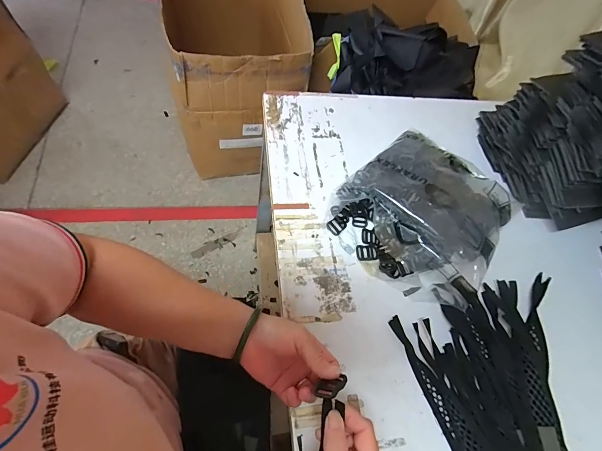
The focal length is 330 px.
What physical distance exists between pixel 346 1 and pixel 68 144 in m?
1.247

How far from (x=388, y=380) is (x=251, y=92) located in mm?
887

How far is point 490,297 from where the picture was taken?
53.1 centimetres

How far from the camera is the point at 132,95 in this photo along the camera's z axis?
1.483 metres

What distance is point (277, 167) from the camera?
58.3cm

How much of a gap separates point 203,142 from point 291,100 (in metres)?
0.613

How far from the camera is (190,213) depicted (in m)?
1.310

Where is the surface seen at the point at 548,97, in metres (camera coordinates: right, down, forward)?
(0.421, -0.219, 0.560)

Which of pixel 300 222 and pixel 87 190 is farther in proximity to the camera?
pixel 87 190

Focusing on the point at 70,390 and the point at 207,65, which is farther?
the point at 207,65

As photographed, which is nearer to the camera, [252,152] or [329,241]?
[329,241]

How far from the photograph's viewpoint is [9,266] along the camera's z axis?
0.225 metres

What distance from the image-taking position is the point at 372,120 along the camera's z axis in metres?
0.676

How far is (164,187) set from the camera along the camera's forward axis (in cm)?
132.3

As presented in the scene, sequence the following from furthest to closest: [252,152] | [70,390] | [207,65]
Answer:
[252,152]
[207,65]
[70,390]

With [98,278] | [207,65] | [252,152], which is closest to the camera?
[98,278]

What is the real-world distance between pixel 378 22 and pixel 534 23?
0.442 meters

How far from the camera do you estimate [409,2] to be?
1.271 metres

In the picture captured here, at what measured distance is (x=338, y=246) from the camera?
54.1 centimetres

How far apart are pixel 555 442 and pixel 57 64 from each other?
6.495 ft

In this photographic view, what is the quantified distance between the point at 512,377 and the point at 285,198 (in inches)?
16.91

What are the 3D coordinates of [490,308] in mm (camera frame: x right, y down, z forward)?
(306, 135, 532)

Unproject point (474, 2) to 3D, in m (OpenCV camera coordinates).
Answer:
(0.650, -0.837, 1.232)
